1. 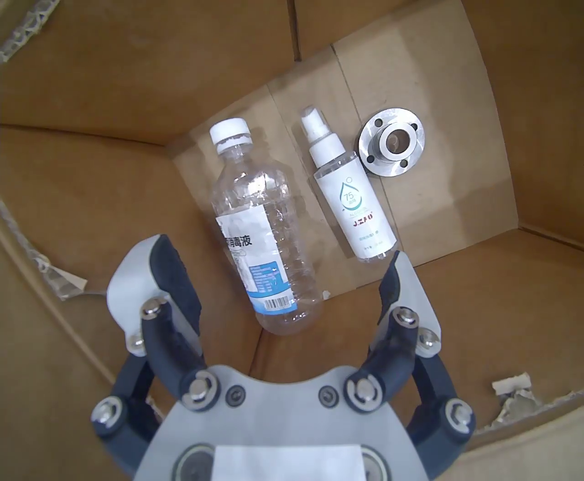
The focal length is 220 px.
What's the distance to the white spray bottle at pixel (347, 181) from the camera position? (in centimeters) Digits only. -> 17.6
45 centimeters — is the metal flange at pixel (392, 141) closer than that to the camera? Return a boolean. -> true
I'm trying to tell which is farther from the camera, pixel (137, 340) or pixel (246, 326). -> pixel (246, 326)
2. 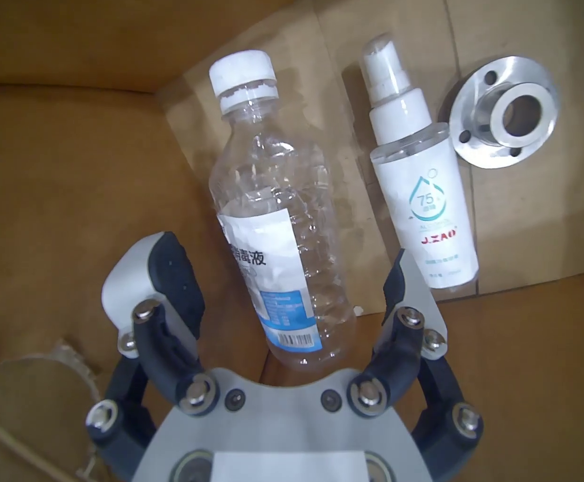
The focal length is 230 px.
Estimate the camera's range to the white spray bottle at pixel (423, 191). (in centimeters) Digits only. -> 11.7
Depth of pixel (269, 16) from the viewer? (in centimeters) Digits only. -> 11.5
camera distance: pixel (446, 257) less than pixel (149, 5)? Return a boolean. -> false
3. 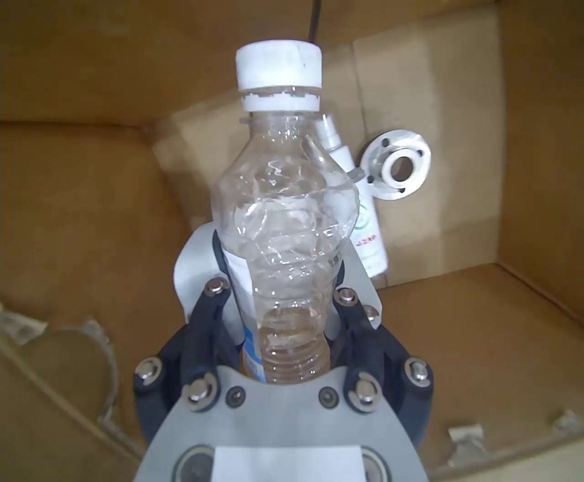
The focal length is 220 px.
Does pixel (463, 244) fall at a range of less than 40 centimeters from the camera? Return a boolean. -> true
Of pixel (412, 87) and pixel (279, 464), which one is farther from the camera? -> pixel (412, 87)
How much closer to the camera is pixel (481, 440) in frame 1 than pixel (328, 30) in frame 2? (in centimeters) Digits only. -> 3.1
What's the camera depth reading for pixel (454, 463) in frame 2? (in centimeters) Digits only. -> 5.4
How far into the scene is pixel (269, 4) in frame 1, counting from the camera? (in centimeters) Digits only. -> 10.8
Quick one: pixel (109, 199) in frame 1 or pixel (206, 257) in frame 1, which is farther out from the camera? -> pixel (206, 257) in frame 1
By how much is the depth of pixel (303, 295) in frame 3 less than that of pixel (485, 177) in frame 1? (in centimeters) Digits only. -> 9.7
